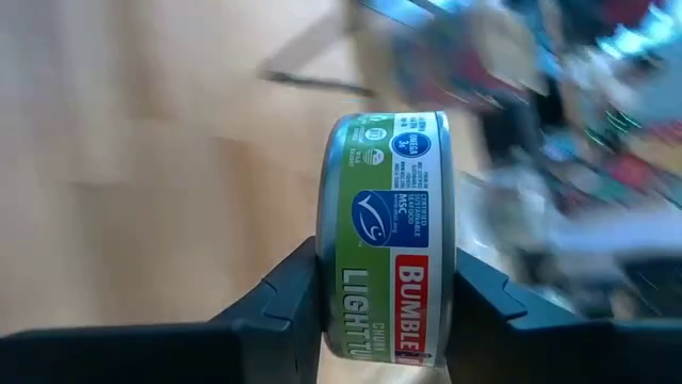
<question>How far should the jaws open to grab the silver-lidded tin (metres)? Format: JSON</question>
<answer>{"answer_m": 0.032}</answer>
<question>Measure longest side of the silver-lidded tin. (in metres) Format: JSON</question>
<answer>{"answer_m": 0.066}</answer>
